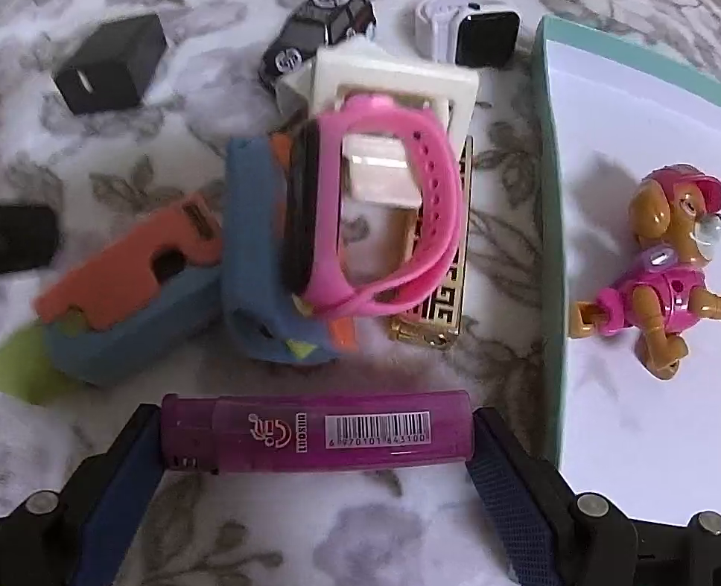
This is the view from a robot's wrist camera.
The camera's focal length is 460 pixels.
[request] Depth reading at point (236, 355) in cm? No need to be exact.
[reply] Around 14 centimetres
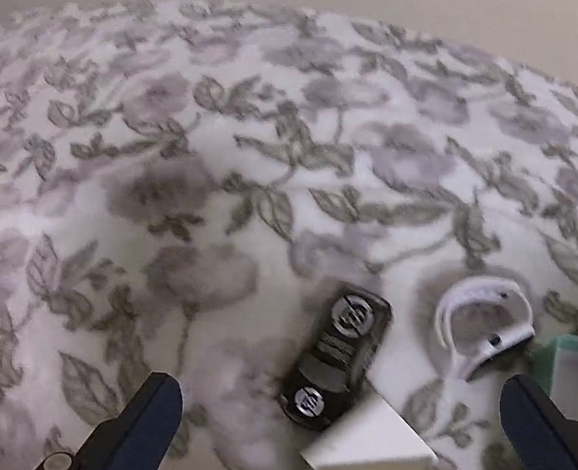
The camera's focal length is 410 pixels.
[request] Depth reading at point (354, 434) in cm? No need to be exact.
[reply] Around 15 centimetres
